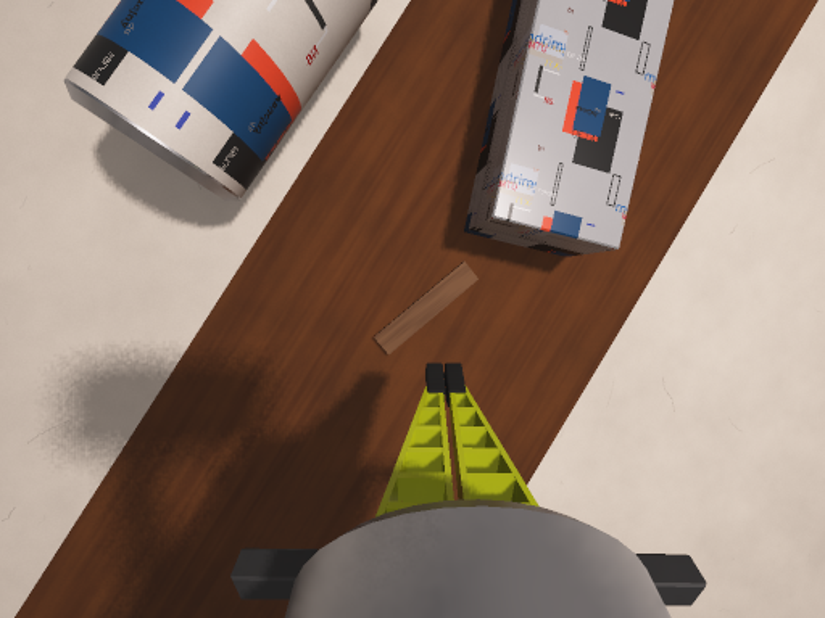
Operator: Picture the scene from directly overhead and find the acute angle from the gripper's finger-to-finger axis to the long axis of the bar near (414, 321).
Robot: 40°
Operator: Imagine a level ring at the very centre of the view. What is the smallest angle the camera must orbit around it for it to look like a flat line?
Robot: 81°
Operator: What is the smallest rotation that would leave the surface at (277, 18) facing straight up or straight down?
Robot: 40°
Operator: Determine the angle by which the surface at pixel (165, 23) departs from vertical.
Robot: 87°
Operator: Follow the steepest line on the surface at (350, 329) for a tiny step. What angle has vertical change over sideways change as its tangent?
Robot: 0°
